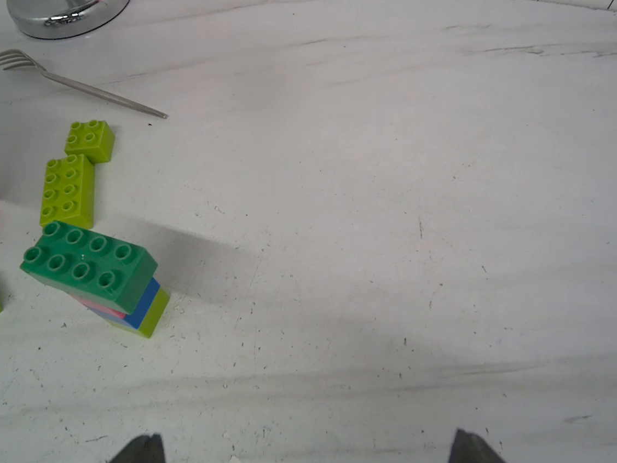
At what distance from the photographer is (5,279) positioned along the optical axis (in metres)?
0.284

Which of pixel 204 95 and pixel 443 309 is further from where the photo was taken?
pixel 204 95

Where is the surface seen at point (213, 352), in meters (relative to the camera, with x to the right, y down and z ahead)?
(-0.065, 0.077, 0.248)

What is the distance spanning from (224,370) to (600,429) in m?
0.232

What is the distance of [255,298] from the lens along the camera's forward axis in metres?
0.266

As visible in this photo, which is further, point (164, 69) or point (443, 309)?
point (164, 69)

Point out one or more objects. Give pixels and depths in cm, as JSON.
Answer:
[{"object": "counter", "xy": [418, 200], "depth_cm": 30.3}]

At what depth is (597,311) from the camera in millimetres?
251

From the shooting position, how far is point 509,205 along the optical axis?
0.297 meters

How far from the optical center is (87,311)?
0.268 metres

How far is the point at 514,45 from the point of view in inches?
15.66

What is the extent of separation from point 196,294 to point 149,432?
8.8cm

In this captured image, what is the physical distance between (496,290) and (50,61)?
508 millimetres

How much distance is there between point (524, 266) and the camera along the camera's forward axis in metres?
0.270

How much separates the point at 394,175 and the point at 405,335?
131mm

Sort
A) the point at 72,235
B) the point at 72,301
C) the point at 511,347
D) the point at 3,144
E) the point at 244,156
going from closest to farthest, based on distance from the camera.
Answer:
the point at 72,235 → the point at 511,347 → the point at 72,301 → the point at 244,156 → the point at 3,144

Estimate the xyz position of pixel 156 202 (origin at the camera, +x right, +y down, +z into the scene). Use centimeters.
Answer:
(-13.1, -2.3, 31.5)

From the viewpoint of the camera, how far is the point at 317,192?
1.025ft
